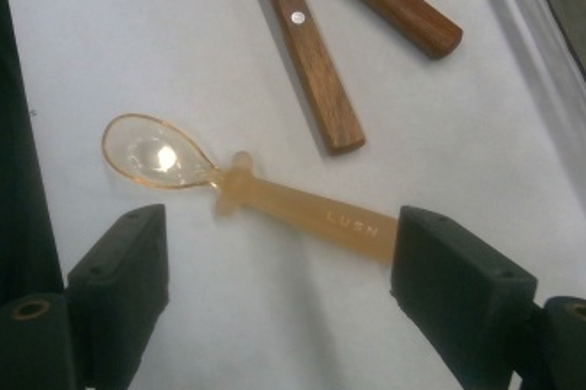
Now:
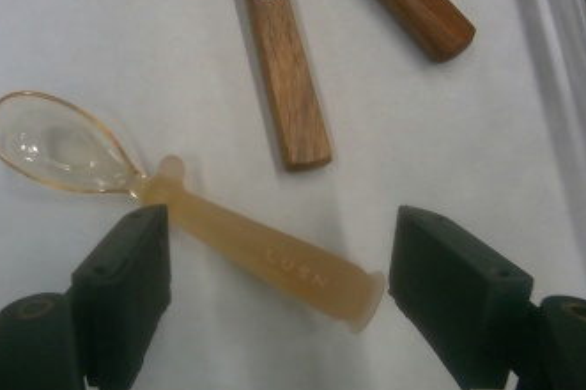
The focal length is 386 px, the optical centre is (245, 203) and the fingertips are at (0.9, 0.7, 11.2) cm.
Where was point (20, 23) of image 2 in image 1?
[111, 66]
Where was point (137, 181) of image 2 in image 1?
[215, 174]
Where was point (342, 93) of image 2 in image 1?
[364, 91]
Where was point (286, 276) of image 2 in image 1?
[344, 231]
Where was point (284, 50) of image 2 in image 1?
[317, 63]
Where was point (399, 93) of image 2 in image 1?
[409, 86]
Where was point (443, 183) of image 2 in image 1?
[455, 152]
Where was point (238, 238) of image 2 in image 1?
[302, 207]
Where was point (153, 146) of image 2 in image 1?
[222, 147]
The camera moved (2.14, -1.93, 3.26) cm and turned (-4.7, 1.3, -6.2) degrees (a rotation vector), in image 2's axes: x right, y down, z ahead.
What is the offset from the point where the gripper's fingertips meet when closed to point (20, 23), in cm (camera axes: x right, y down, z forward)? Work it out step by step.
In image 1: (111, 66)
Lens distortion: small
Without the rotation = (111, 66) rotated by (4.7, -1.3, 6.2) degrees = (114, 13)
Shift in x = 114 - 20 = 94 px
Pixels from centre = 114 - 245 = -131 px
Depth = (focal length * move right - pixels from centre * move ahead) / shift = (386 * 2.14 - (-131) * 3.26) / 94 = (826.04 - (-427.06)) / 94 = 1253.1 / 94 = 13.3 cm
Right of the camera = (x - centre x) * depth / focal length = (20 - 245) * 13.3 / 386 = -7.8 cm
Down from the camera = (y - centre y) * depth / focal length = (23 - 203) * 13.3 / 386 = -6.2 cm
From the fingertips = (right, down, depth) - fingertips = (-7.8, -6.2, 13.3) - (0.9, 0.7, 11.2) = (-8.7, -6.9, 2.1) cm
Between the fingers? no
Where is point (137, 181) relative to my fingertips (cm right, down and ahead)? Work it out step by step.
In image 1: (215, 174)
Lens distortion: small
Without the rotation = (215, 174) rotated by (4.7, -1.3, 6.2) degrees = (211, 138)
Shift in x = 211 - 137 = 74 px
Pixels from centre = 211 - 245 = -34 px
Depth = (focal length * move right - pixels from centre * move ahead) / shift = (386 * 2.14 - (-34) * 3.26) / 74 = (826.04 - (-110.84)) / 74 = 936.88 / 74 = 12.7 cm
Right of the camera = (x - centre x) * depth / focal length = (137 - 245) * 12.7 / 386 = -3.6 cm
Down from the camera = (y - centre y) * depth / focal length = (181 - 203) * 12.7 / 386 = -0.7 cm
From the fingertips = (right, down, depth) - fingertips = (-3.6, -0.7, 12.7) - (0.9, 0.7, 11.2) = (-4.5, -1.4, 1.5) cm
Between the fingers? no
